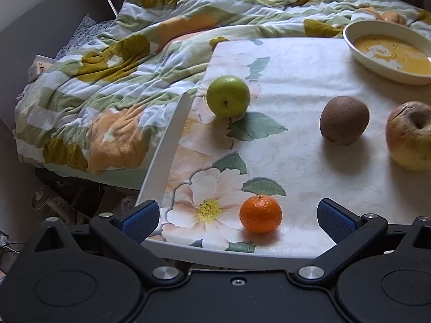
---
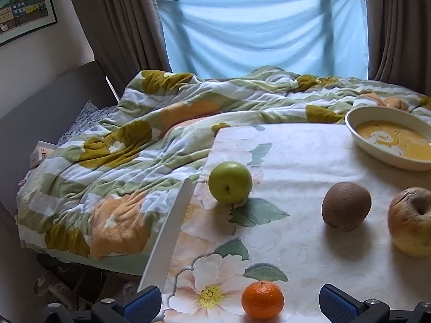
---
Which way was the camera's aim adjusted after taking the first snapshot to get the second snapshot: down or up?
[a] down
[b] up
[b]
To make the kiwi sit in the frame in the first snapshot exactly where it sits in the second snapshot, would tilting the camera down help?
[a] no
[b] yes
[a]
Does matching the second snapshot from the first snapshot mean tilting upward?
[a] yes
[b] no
[a]
